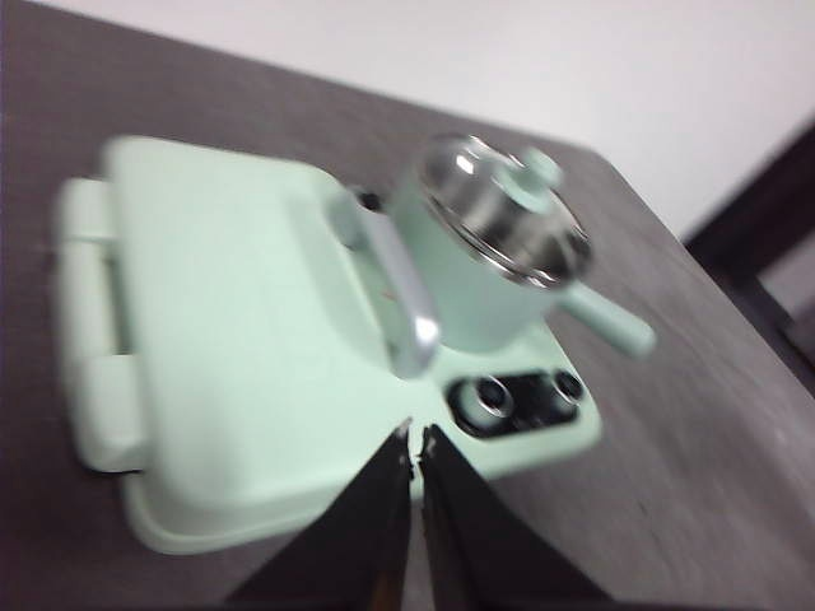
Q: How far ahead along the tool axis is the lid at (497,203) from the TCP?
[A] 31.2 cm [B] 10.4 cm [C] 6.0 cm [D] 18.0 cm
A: [A]
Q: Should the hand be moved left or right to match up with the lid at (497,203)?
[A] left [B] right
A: [B]
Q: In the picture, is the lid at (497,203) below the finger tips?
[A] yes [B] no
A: [B]
